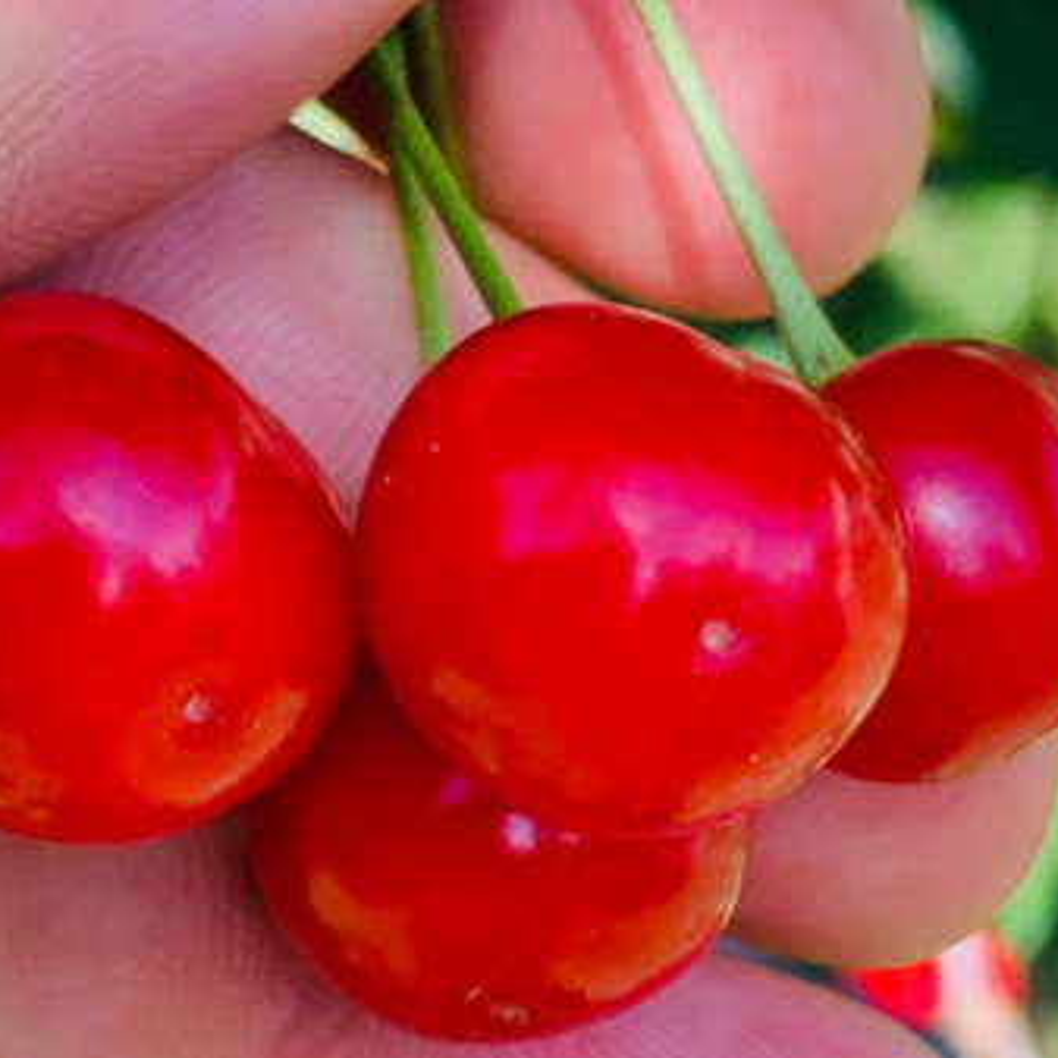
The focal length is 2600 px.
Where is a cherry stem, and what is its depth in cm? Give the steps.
Position in the image: (441, 180)
Opposite edges: (372, 48), (507, 315)
Size in pixels = √((507 - 372)² + (315 - 48)²) = 299 px
Actual size ≈ 1.3 cm
Distance from the camera = focal length · actual size / size in pixels = 2600 · 1.3 / 299 = 11.3 cm
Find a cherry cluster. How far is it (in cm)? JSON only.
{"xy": [437, 642], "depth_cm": 8.8}
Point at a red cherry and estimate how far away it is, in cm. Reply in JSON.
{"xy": [76, 569], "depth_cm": 8.7}
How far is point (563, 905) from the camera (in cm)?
10.2
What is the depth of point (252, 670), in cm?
9.0
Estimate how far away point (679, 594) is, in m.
0.09
